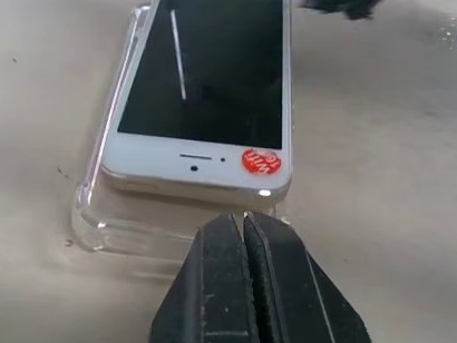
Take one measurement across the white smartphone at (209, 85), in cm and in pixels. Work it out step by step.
Physical span ≈ 5.2 cm
Edges: (125, 74), (291, 97)
Span in the image = √((291 - 125)² + (97 - 74)²) = 168 px
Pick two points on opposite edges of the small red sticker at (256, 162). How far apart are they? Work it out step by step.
Physical span ≈ 1.1 cm
Edges: (242, 162), (280, 162)
Span in the image = 280 - 242 = 38 px
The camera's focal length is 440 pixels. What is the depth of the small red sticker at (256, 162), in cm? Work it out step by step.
Depth = focal length × physical span / span in the image = 440 × 1.1 / 38 = 12.7 cm
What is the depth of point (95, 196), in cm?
11.6
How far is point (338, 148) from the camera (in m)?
0.137
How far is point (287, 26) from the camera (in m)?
0.164
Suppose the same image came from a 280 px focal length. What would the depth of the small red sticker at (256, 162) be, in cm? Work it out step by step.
Depth = focal length × physical span / span in the image = 280 × 1.1 / 38 = 8.1 cm
